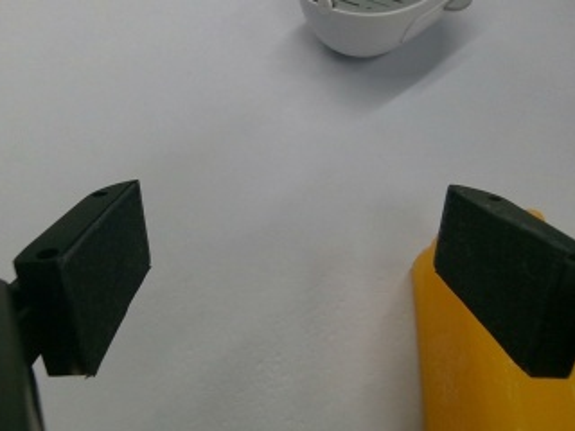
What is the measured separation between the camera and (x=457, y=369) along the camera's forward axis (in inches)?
5.83

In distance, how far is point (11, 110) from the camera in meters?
0.240

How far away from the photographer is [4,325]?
59 millimetres

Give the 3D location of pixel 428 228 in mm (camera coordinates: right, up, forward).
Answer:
(77, -7, 218)

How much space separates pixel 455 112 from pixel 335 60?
8.8 cm

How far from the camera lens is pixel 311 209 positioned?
0.219 meters

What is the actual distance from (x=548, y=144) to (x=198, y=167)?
0.216 metres

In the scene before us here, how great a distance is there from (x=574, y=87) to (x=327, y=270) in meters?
0.217

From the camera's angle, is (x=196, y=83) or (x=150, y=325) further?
(x=196, y=83)

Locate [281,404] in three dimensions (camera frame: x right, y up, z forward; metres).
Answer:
(-0.003, -0.084, 0.172)

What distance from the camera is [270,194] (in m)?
0.222

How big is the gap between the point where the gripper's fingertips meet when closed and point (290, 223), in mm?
107

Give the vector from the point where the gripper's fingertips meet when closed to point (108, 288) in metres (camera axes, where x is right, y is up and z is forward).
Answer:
(-0.037, -0.020, -0.026)

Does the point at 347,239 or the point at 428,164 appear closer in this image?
the point at 347,239

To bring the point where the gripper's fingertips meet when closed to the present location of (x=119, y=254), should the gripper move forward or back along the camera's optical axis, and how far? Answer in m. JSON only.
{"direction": "back", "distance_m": 0.021}

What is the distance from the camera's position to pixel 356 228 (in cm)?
21.5

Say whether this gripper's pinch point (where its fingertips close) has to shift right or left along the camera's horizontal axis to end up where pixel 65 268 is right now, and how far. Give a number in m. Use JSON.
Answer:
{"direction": "left", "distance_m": 0.038}

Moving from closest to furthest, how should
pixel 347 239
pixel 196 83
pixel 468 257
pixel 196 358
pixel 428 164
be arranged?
1. pixel 468 257
2. pixel 196 358
3. pixel 347 239
4. pixel 428 164
5. pixel 196 83

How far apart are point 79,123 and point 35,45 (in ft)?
0.284

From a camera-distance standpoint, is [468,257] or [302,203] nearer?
[468,257]

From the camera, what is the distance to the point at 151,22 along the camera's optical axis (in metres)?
0.285

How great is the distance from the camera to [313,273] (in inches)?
7.95

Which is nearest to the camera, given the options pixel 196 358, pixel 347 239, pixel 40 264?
pixel 40 264

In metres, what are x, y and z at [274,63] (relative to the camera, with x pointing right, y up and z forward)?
(-0.010, 0.106, 0.271)

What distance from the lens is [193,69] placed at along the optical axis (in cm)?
26.5

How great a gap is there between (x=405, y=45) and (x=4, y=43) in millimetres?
289

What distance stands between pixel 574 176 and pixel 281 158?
0.173 meters
